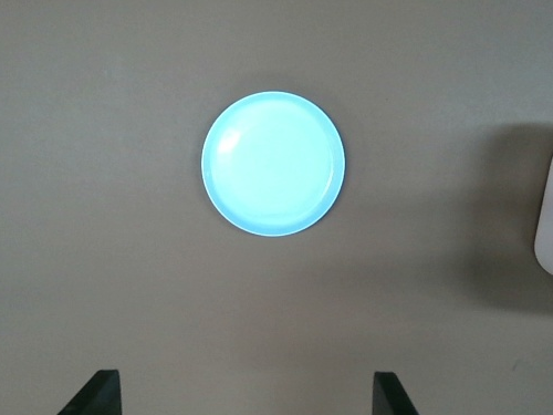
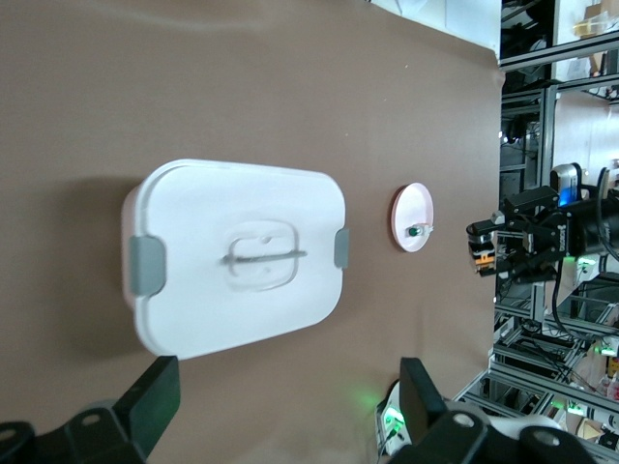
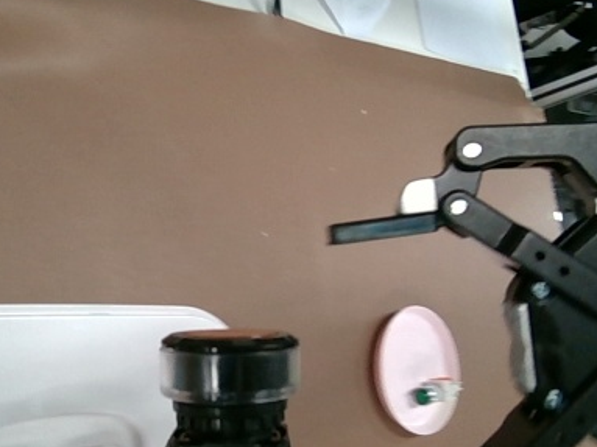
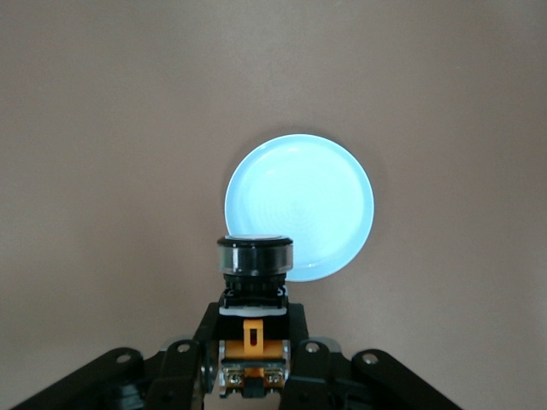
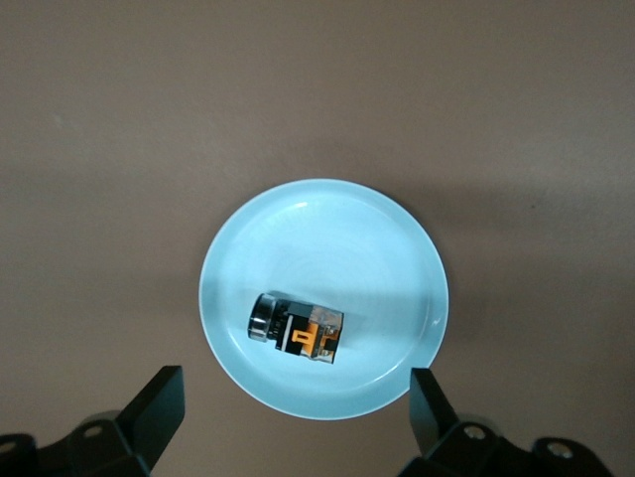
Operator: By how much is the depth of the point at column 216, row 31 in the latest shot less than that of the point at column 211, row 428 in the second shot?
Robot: 376 mm
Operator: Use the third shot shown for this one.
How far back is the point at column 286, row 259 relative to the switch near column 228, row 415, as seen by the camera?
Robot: 610 mm
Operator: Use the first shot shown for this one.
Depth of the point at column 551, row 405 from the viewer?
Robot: 609 mm
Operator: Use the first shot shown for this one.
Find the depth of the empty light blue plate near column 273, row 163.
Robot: 574 mm
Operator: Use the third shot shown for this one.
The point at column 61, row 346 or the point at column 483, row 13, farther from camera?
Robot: the point at column 483, row 13
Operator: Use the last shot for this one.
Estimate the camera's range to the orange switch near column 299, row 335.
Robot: 272 mm
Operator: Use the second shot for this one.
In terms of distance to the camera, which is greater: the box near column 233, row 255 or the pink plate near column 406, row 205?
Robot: the pink plate
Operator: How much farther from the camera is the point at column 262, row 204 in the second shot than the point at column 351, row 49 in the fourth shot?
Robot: 105 mm
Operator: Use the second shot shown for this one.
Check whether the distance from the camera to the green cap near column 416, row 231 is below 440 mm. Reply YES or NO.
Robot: NO
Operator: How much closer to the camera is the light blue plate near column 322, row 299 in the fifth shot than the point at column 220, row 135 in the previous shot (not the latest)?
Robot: 115 mm
